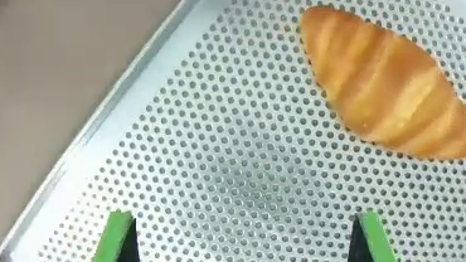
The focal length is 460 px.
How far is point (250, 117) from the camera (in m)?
0.32
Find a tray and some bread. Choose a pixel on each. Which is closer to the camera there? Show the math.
Tray: pixel (214, 140), depth ≈ 31.8 cm
Bread: pixel (388, 90), depth ≈ 26.9 cm
Depths: 26.9 < 31.8
Closer: bread
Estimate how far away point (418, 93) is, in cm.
26.6
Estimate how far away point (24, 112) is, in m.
0.33
